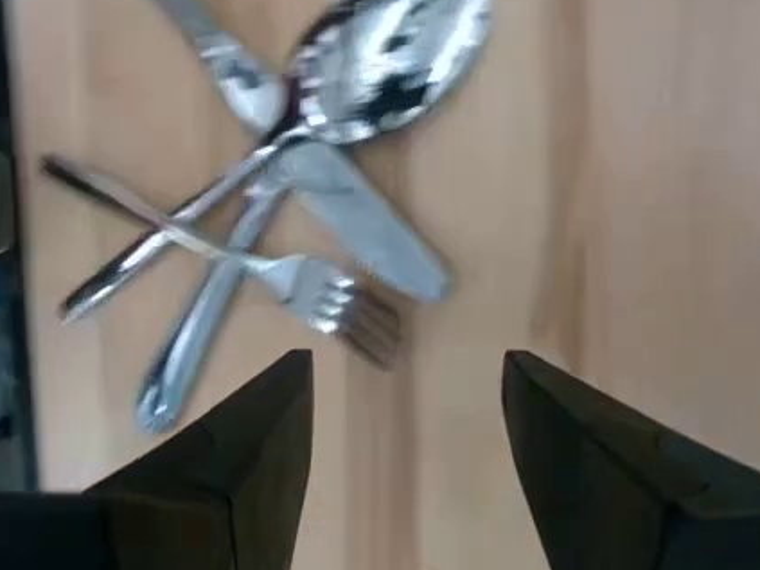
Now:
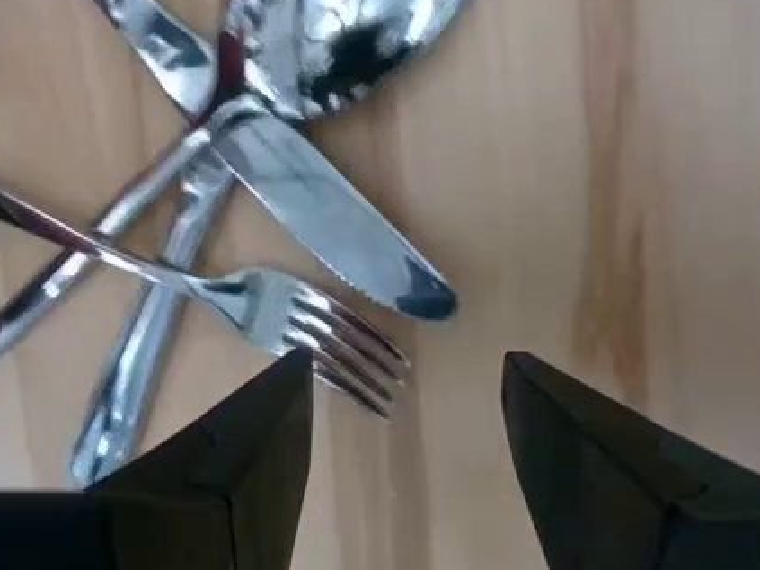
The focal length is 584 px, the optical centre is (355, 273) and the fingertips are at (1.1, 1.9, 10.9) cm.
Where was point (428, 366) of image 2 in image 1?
[422, 332]
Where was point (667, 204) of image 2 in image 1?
[606, 219]
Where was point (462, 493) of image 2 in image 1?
[444, 434]
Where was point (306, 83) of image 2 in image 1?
[348, 117]
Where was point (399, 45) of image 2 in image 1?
[422, 92]
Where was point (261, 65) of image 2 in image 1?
[314, 103]
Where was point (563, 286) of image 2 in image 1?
[527, 279]
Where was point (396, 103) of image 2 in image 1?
[412, 132]
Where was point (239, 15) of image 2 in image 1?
[301, 64]
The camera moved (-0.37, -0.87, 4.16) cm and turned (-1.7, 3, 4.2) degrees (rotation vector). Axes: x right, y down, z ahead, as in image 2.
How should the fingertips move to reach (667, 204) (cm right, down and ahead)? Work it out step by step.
Match in image 1: (606, 219)
Lens distortion: small
With the camera's turn undone = (606, 219) rotated by (1.7, -3, -4.2) degrees = (566, 186)
Disparity in x = 566 - 667 = -101 px
Pixels from centre = 566 - 355 = 211 px
Depth = (focal length * move right - pixels from centre * move ahead) / disparity = (584 * (-0.37) - 211 * 4.16) / (-101) = (-216.08 - 877.76) / (-101) = -1093.84 / (-101) = 10.8 cm
Right of the camera = (x - centre x) * depth / focal length = (667 - 355) * 10.8 / 584 = 5.8 cm
Down from the camera = (y - centre y) * depth / focal length = (204 - 273) * 10.8 / 584 = -1.3 cm
From the fingertips = (right, down, depth) - fingertips = (5.8, -1.3, 10.8) - (1.1, 1.9, 10.9) = (4.7, -3.2, -0.1) cm
Between the fingers? no
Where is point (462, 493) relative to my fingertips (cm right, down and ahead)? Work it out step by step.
Match in image 1: (444, 434)
Lens distortion: small
With the camera's turn undone = (444, 434) rotated by (1.7, -3, -4.2) degrees = (423, 409)
Disparity in y = 409 - 493 = -84 px
Pixels from centre = 409 - 273 = 136 px
Depth = (focal length * move down - pixels from centre * move ahead) / disparity = (584 * (-0.87) - 136 * 4.16) / (-84) = (-508.08 - 565.76) / (-84) = -1073.84 / (-84) = 12.8 cm
Right of the camera = (x - centre x) * depth / focal length = (462 - 355) * 12.8 / 584 = 2.3 cm
Down from the camera = (y - centre y) * depth / focal length = (493 - 273) * 12.8 / 584 = 4.8 cm
From the fingertips = (right, down, depth) - fingertips = (2.3, 4.8, 12.8) - (1.1, 1.9, 10.9) = (1.2, 2.9, 1.9) cm
Between the fingers? no
